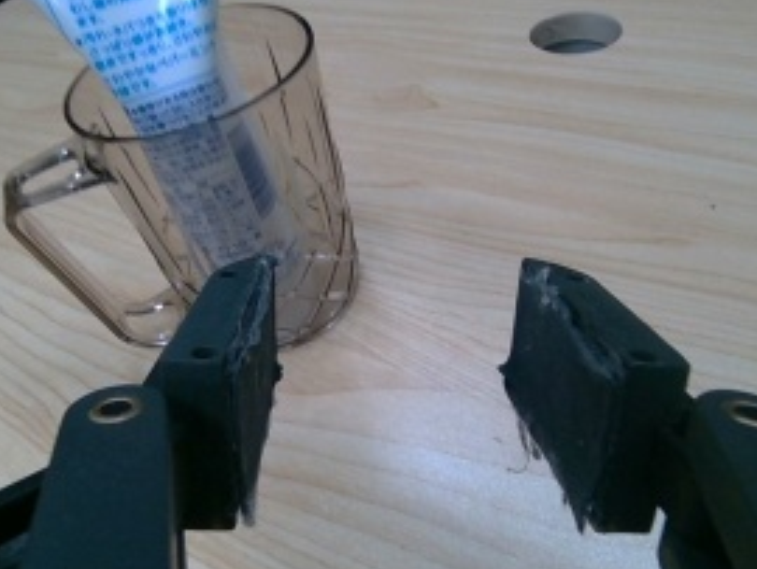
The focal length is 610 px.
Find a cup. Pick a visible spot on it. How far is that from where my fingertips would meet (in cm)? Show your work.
Where the fingertips would meet: at (394, 321), depth ≈ 11.2 cm
Cup: at (270, 127), depth ≈ 16.4 cm
Ahead = object depth - fingertip depth = 16.4 - 11.2 = 5.2 cm
Right of the fingertips ≈ -2.9 cm
Down from the fingertips ≈ -4.9 cm
Straight-line distance = sqrt(ahead^2 + right^2 + down^2) = sqrt(5.2^2 + (-2.9)^2 + (-4.9)^2) = 7.7 cm
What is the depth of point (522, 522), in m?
0.17
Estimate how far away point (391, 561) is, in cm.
17.1
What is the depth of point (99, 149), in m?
0.16
